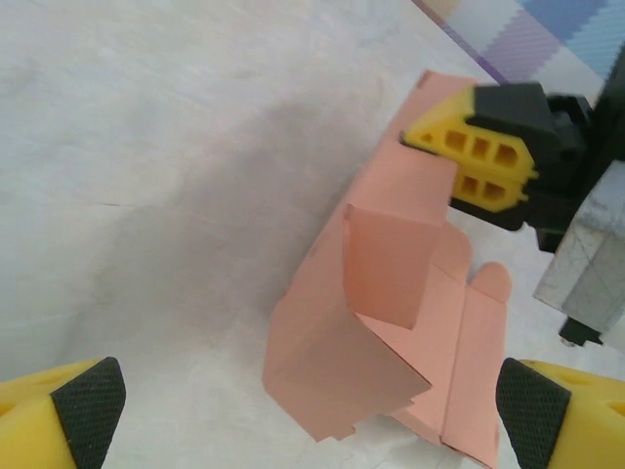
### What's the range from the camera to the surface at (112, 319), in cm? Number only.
22.0

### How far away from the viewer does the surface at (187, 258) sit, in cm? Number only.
25.6

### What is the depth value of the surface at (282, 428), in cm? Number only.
22.7

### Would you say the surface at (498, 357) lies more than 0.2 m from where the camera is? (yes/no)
Yes.

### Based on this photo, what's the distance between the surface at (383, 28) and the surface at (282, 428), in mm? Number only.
523

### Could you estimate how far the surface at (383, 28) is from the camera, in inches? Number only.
21.1

